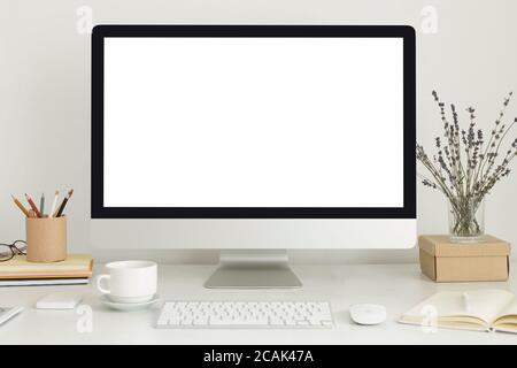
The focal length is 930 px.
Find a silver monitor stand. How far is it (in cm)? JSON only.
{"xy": [253, 270], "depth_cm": 185.7}
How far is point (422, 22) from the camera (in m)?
2.04
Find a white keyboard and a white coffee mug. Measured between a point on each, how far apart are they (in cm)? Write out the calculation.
White keyboard: pixel (246, 315), depth ≈ 151.3 cm
White coffee mug: pixel (129, 281), depth ≈ 157.6 cm
Difference in the image plane ≈ 20.6 cm
Depth difference = 157.6 - 151.3 = 6.3 cm
Straight-line distance = √(difference in the image plane² + depth difference²) = √(20.6² + 6.3²) = 21.5 cm
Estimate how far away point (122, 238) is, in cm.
174.5
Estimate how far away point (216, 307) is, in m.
1.55
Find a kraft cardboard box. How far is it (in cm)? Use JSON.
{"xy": [464, 259], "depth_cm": 181.7}
